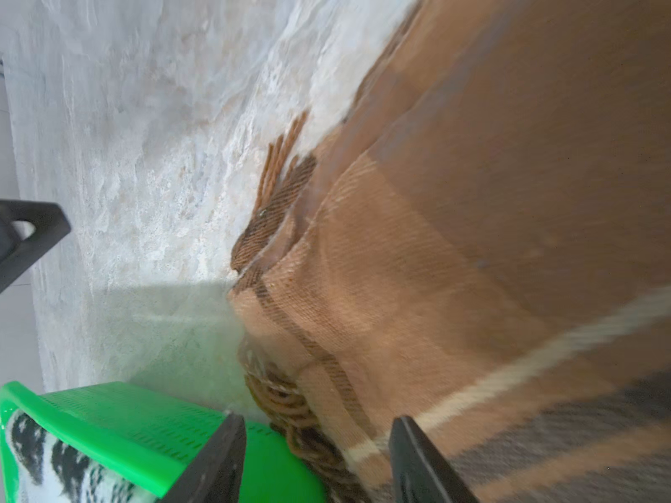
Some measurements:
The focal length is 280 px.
[request] Distance of point x=244, y=133 from the lens?
[reply] That's 0.215 m.
[request] Distance of point x=438, y=207 from the lens?
[reply] That's 0.126 m.
[request] Distance of point x=531, y=478 from the lens?
[reply] That's 0.116 m.
[request] Distance of point x=623, y=211 from the lens?
[reply] That's 0.101 m.
